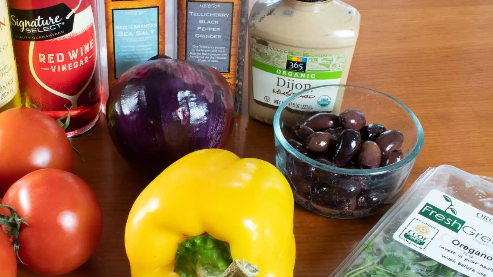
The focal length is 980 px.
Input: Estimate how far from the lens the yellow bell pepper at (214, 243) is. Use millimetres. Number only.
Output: 542
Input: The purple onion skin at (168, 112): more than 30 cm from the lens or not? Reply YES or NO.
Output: YES.
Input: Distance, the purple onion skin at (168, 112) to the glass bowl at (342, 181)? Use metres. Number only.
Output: 0.115
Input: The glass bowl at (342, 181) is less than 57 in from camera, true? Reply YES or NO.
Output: YES.
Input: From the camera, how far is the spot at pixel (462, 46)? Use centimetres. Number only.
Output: 79.5
